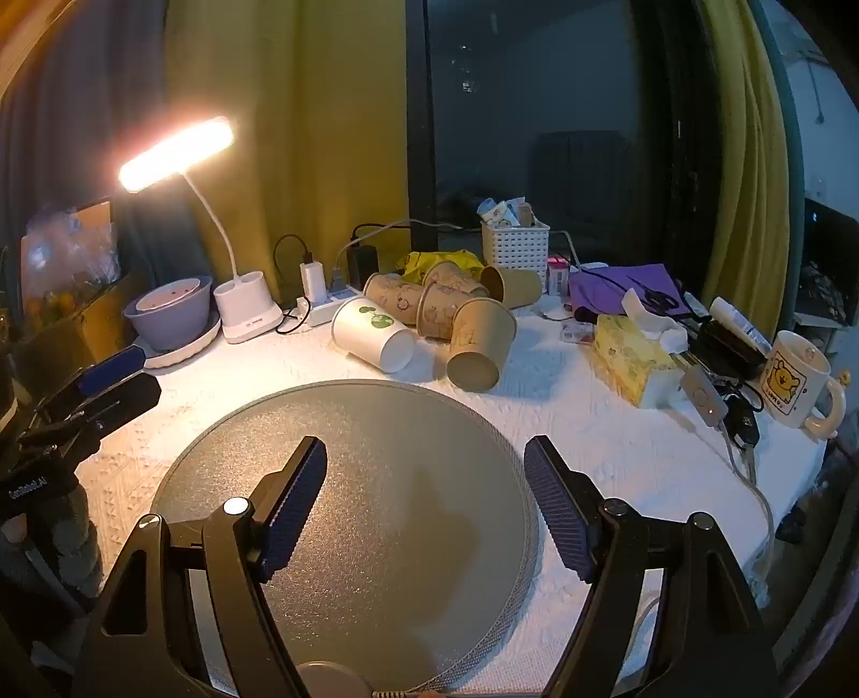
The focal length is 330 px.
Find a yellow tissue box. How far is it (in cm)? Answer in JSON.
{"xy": [634, 360], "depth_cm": 28.0}
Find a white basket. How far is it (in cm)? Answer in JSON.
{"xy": [514, 245], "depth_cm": 48.3}
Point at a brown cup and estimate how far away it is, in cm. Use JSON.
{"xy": [479, 344], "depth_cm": 30.1}
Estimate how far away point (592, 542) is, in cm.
6.3
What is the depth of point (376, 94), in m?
0.37
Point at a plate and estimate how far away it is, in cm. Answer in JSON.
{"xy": [184, 354], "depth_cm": 38.7}
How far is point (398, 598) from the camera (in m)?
0.15
